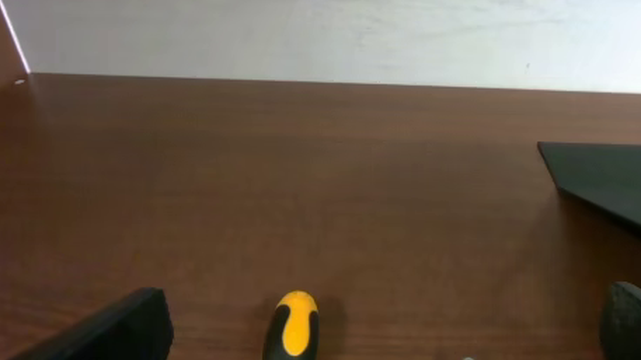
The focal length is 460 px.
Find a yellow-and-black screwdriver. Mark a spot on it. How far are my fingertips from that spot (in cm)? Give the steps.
Where the fingertips would meet: pixel (384, 309), depth ~ 9.5 cm
Yellow-and-black screwdriver: pixel (292, 336), depth ~ 24.8 cm
Ahead = object depth - fingertip depth = 24.8 - 9.5 = 15.3 cm
Right of the fingertips ~ -5.2 cm
Down from the fingertips ~ 7.0 cm
Total distance = sqrt(ahead**2 + right**2 + down**2) = sqrt(15.3**2 + (-5.2)**2 + 7.0**2) = 17.6 cm
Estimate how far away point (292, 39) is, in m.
0.603
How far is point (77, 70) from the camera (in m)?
0.641
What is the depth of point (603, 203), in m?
0.383
